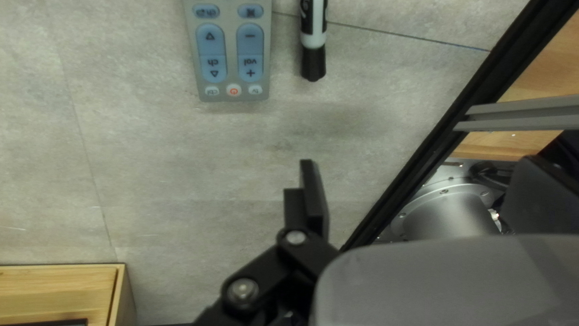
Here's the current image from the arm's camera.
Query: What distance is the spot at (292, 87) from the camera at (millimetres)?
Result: Approx. 258mm
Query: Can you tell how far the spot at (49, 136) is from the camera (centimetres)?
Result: Approx. 26.5cm
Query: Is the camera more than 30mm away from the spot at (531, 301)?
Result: Yes
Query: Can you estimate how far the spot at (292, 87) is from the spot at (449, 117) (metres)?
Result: Approx. 0.140m
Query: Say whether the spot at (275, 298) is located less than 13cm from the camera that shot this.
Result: Yes
